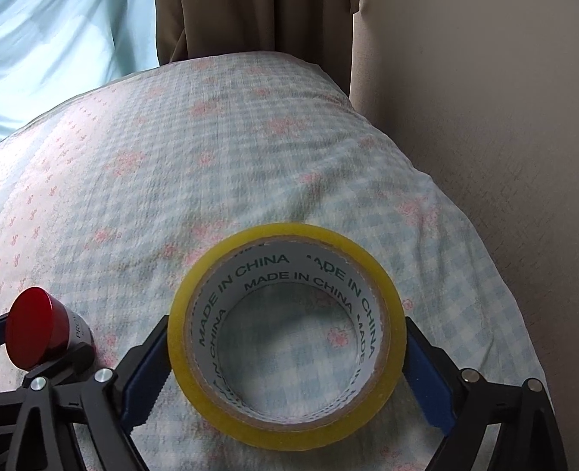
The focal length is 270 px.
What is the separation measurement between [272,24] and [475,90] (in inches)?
19.73

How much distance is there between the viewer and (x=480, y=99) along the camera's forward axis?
25.6 centimetres

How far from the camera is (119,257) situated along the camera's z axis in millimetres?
161

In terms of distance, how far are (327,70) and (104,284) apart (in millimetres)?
645

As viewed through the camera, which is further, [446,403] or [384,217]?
[384,217]

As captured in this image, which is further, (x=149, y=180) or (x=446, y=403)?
(x=149, y=180)

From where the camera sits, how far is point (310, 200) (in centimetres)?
18.7

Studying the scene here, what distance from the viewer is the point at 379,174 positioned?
216 millimetres

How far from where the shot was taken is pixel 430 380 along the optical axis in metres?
0.070

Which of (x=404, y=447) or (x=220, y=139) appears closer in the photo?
(x=404, y=447)

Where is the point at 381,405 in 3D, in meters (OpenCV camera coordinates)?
(0.034, 0.061, 0.077)

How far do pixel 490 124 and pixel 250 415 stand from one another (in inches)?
15.50

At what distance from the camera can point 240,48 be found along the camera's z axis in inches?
21.07

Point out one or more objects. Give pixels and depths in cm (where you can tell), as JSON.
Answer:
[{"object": "beige wall", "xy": [479, 102], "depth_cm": 26.0}, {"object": "yellow tape roll", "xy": [287, 423], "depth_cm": 7.4}, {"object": "pale blue sheer curtain", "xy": [38, 38]}, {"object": "jar", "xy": [42, 326]}]

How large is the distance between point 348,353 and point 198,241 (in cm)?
11.5

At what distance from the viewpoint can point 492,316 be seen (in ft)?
0.429

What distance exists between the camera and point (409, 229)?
0.174m

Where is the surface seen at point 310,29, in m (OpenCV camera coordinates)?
(0.056, -0.520, 0.520)
